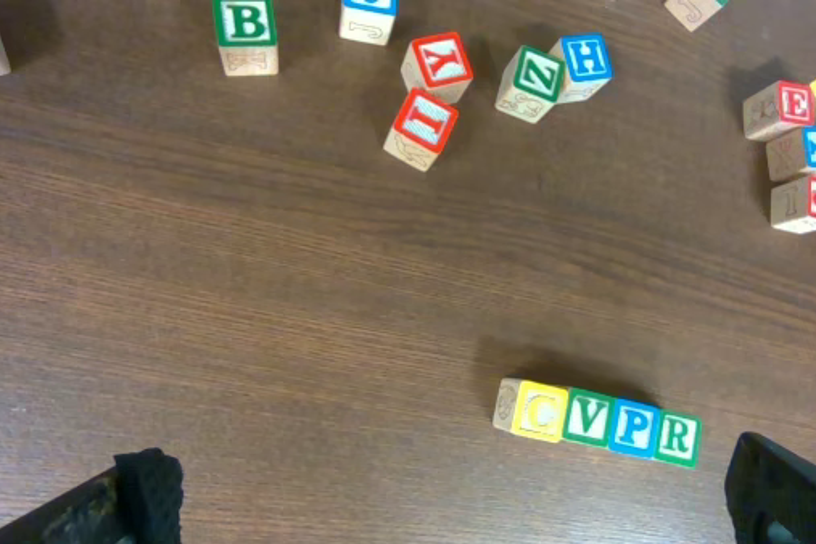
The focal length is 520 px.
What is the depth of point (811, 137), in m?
0.364
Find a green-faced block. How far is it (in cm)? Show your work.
Position in the image: (589, 408)
Opposite edges: (584, 442), (593, 393)
Apparent span = sqrt((593 - 584)**2 + (442 - 393)**2) = 50 px
Real span ~ 2.8 cm
Distance from the camera = focal length * real span / apparent span = 520 * 2.8 / 50 = 29.1 cm
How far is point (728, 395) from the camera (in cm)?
35.8
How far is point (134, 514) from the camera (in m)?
0.087
